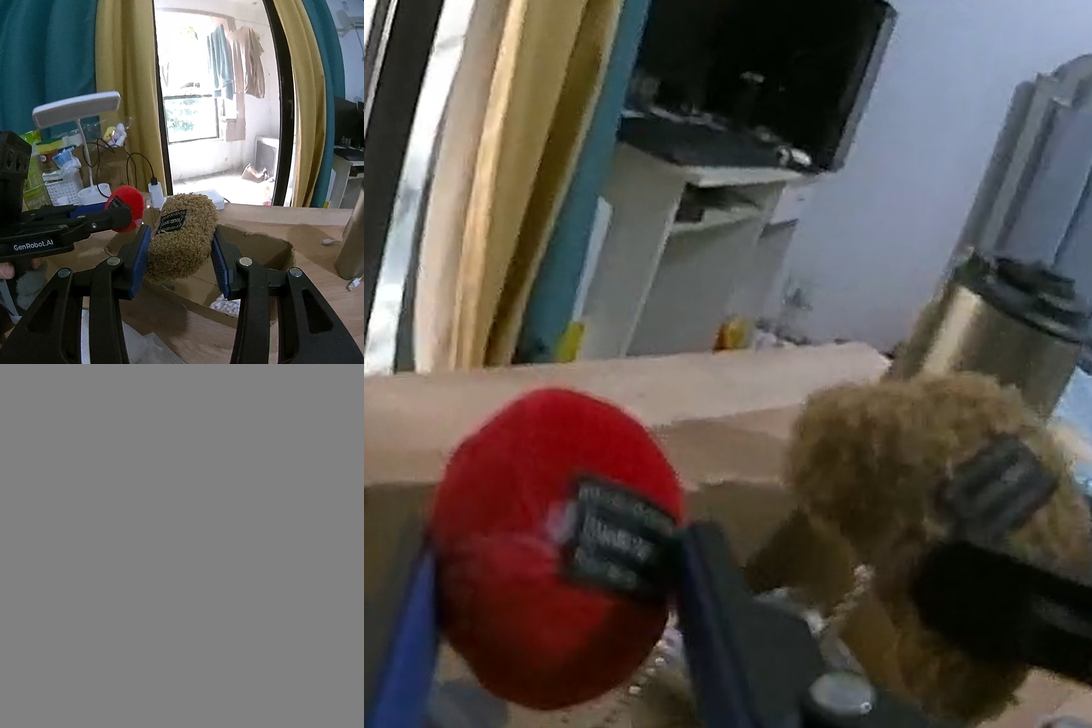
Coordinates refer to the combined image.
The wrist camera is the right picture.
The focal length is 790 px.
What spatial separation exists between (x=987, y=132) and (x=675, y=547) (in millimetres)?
2176

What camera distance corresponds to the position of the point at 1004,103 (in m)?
2.018

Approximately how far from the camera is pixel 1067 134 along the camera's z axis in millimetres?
1975

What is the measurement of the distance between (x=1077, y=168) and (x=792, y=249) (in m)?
0.868

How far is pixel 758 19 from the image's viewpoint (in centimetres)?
178.3

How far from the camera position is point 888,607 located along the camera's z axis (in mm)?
145

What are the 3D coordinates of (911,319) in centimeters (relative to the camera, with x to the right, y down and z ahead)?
(54.2, -12.6, 227.7)

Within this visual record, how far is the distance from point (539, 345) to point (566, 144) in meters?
0.353

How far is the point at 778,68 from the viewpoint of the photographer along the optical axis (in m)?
1.803

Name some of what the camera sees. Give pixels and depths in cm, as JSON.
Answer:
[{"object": "red plush ball", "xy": [547, 560], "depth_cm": 10.4}]

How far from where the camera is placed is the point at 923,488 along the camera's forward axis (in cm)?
14.6

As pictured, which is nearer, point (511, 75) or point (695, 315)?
point (511, 75)

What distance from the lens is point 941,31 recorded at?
77.85 inches

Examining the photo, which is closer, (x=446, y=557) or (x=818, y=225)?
(x=446, y=557)

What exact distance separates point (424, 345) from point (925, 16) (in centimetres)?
161.5

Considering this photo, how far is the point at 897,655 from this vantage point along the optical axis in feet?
0.469

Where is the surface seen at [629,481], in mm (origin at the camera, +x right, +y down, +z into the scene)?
(-15, 18, 119)

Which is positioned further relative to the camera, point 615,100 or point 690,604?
point 615,100
